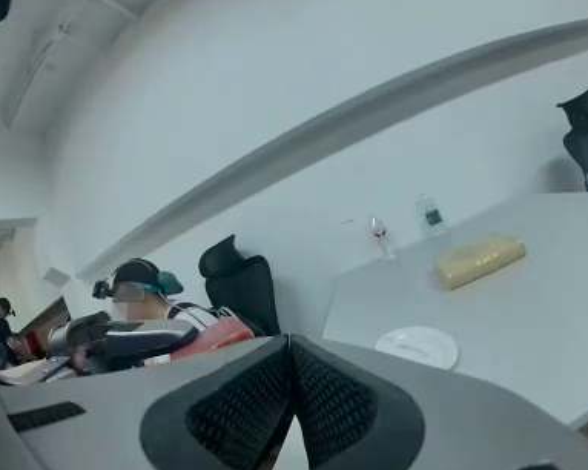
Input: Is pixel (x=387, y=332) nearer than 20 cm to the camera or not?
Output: no
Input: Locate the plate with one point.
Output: (x=418, y=347)
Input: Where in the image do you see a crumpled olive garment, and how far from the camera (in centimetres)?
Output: I can't find the crumpled olive garment in this picture.
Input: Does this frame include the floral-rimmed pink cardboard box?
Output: no
